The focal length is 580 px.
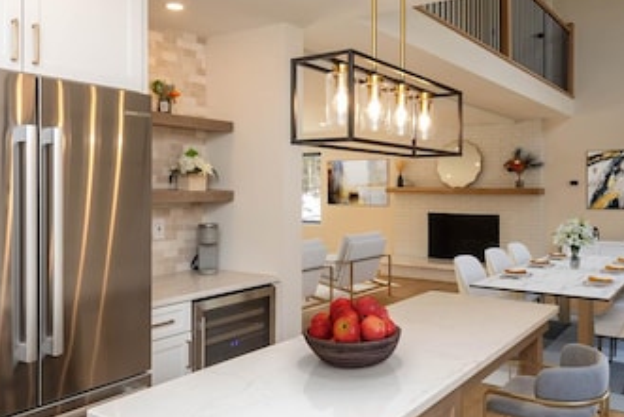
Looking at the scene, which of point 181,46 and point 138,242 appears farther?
point 181,46

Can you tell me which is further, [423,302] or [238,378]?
[423,302]

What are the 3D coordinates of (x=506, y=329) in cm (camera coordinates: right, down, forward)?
(75, 47, 214)

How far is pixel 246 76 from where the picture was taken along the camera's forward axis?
12.1ft

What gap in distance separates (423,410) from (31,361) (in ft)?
4.45

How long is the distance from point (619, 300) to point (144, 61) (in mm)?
4064

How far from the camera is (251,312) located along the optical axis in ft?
11.0

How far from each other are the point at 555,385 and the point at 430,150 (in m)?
1.20

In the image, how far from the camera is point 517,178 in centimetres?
803

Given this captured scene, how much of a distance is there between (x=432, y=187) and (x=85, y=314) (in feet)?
22.7

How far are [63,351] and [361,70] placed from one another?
4.73ft

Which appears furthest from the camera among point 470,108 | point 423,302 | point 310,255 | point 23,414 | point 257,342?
point 470,108

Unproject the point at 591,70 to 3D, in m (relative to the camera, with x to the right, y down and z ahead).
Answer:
(3.84, -1.89, 7.64)

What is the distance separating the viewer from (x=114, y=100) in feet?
7.55

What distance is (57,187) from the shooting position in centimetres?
211

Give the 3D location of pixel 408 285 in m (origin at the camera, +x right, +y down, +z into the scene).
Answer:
(1.44, 1.15, 8.37)

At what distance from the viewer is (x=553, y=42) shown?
286 inches

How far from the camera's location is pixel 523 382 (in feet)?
7.19

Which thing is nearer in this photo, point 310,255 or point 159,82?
point 159,82

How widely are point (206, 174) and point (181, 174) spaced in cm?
14

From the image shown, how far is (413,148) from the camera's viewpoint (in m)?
2.48

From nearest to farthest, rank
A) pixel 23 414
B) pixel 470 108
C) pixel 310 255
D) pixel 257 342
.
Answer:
pixel 23 414 → pixel 257 342 → pixel 310 255 → pixel 470 108

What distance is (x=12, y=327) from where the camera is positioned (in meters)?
2.01
